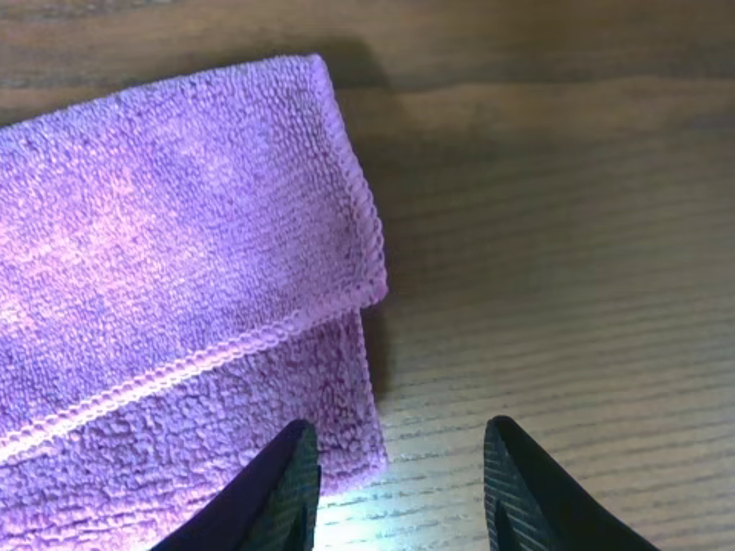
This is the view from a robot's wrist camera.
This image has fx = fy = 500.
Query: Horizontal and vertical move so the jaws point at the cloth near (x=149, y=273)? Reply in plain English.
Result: I'd say 6.0 cm to the left and 2.1 cm up.
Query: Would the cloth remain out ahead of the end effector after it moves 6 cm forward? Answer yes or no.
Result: no
